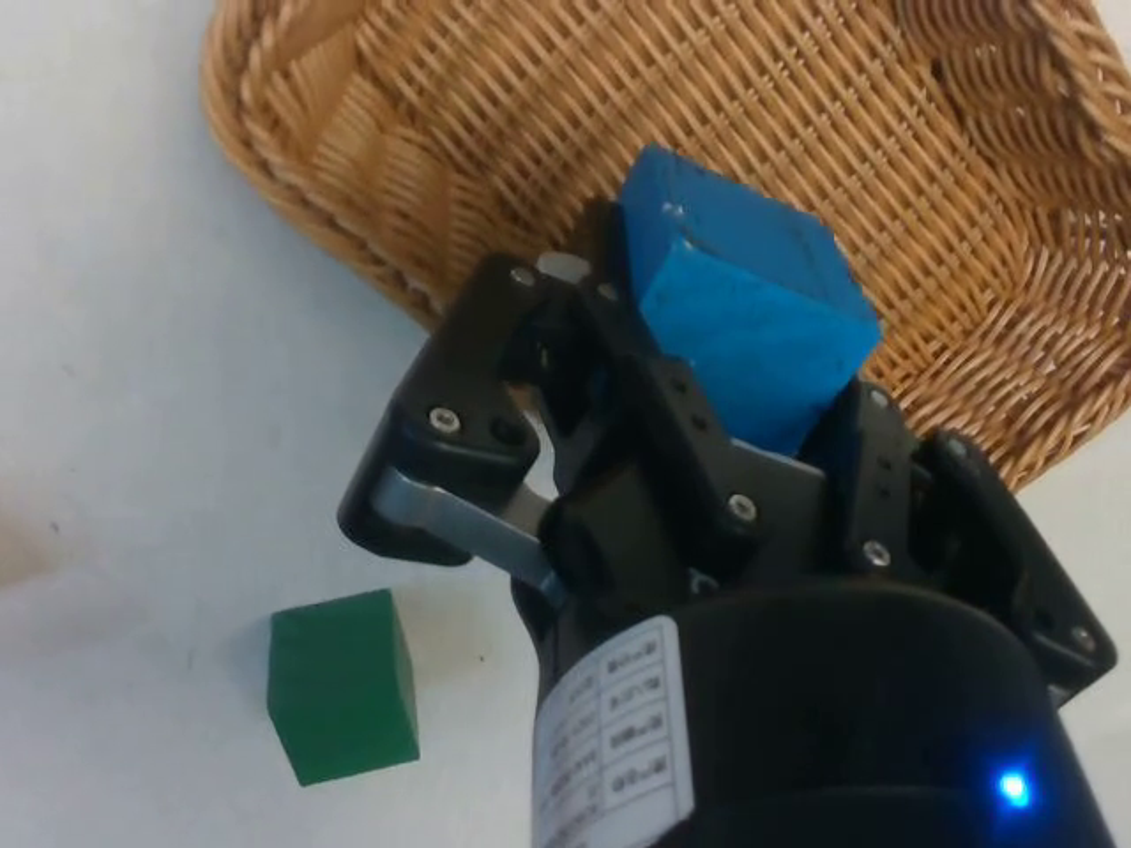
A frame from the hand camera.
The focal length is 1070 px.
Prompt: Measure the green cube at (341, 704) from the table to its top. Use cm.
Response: ~5.0 centimeters.

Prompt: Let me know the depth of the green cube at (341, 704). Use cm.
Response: ~40.7 centimeters.

